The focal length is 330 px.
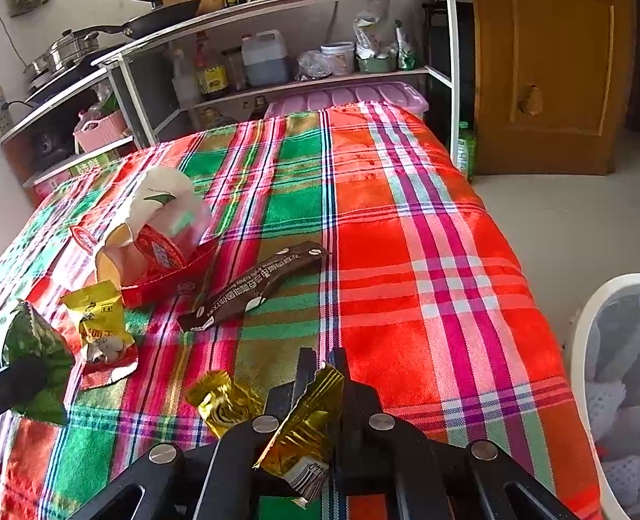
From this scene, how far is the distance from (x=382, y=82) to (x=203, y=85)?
0.675 m

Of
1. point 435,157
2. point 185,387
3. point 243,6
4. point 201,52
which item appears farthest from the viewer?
point 201,52

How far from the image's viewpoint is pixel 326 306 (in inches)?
6.58

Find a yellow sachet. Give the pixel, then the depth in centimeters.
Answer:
(98,321), 15.5 centimeters

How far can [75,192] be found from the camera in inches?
15.19

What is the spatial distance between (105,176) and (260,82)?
0.887 m

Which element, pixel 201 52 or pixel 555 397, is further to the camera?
pixel 201 52

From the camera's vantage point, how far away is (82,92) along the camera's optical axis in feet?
2.870

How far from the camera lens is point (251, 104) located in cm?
118.9

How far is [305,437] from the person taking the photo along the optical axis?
75mm

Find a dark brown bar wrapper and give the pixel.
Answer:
[256,281]

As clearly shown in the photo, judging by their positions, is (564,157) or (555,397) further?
(564,157)

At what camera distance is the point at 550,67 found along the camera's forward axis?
2.647ft

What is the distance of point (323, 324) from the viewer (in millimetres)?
160

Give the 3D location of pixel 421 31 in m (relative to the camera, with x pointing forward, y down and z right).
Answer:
(1.023, -0.904, 0.398)

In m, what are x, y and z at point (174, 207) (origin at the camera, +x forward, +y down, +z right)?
(0.174, -0.031, -0.083)

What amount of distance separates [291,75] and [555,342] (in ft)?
4.029

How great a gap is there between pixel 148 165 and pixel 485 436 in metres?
0.433

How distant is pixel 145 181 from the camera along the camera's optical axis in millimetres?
174
